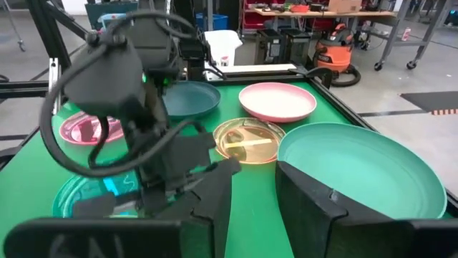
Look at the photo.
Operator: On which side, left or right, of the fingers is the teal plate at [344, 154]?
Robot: Right
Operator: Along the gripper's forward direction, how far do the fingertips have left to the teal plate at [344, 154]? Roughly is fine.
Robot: 30 cm
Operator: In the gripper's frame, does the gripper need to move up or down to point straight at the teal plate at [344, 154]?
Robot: Down
